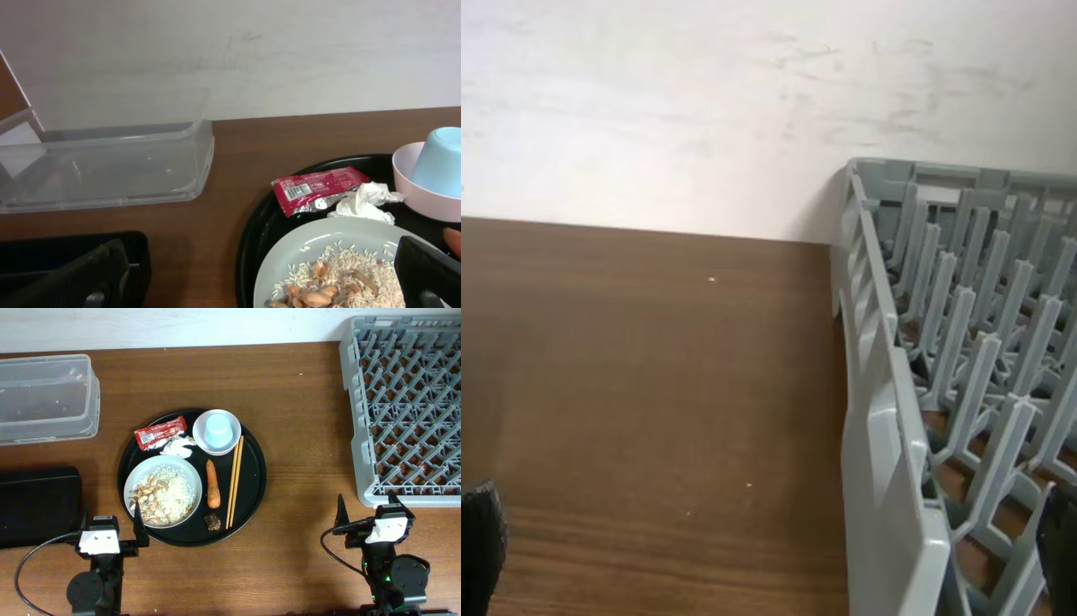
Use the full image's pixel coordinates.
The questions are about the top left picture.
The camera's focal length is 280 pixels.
Tool tip moves 8 centimeters along its heading. Still short of the plate seen at (x=331, y=241) afterwards? Answer yes or no.
Yes.
Should the hand be moved left or right to match up with the plate seen at (x=331, y=241)?
right
